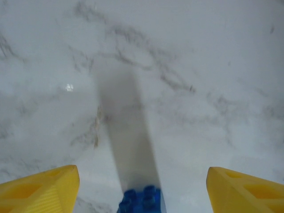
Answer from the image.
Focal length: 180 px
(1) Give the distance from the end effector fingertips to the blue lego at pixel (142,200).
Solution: Roughly 3.9 centimetres
